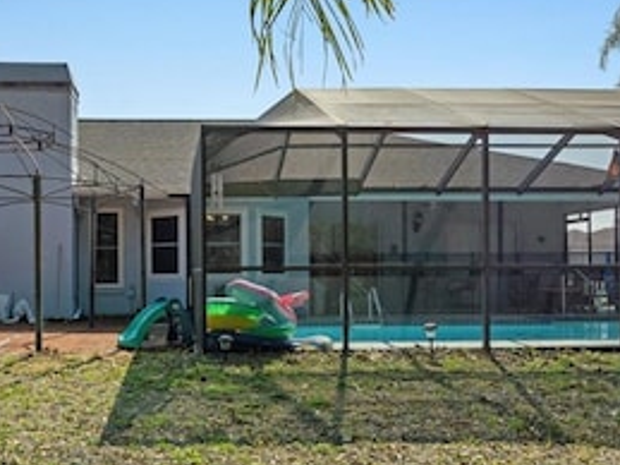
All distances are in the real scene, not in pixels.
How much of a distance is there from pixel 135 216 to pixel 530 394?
9.54 m

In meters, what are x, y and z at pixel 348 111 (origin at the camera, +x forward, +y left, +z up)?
(10.11, -0.43, 1.49)

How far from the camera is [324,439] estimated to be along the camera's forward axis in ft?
17.8

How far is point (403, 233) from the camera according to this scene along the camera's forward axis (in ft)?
43.1

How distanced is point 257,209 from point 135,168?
5.87 metres

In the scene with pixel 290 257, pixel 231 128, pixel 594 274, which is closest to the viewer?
pixel 231 128

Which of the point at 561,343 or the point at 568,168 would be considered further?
the point at 568,168

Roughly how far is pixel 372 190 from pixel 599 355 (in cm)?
457

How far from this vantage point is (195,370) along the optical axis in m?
8.08

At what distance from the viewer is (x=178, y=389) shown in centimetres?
702

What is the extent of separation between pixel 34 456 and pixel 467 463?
2.68m

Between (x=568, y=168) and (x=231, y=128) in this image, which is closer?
(x=231, y=128)

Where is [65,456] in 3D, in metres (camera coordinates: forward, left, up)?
(4.70, 1.54, -1.41)

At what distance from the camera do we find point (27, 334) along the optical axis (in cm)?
1134

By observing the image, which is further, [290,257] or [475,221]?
[475,221]

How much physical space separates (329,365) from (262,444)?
135 inches

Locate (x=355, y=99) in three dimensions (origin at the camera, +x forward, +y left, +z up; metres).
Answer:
(11.15, -0.57, 1.81)

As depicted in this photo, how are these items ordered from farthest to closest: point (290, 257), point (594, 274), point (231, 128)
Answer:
1. point (594, 274)
2. point (290, 257)
3. point (231, 128)

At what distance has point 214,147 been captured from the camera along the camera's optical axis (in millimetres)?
9373

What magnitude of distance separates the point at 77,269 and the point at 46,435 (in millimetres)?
9353

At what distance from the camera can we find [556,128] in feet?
31.8

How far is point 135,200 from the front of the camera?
14437 millimetres

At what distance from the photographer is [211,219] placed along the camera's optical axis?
10239 millimetres
